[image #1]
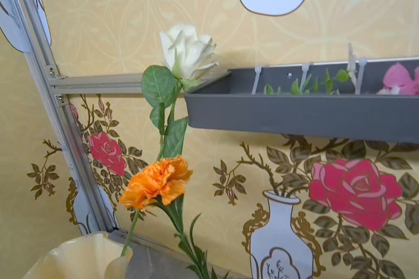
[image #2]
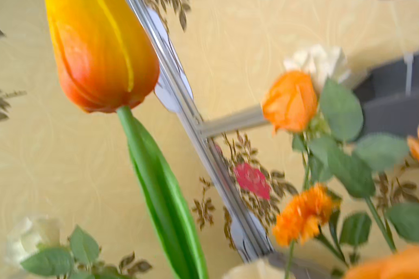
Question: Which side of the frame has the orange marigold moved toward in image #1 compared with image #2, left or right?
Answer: Left.

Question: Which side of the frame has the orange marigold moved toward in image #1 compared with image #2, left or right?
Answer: Left.

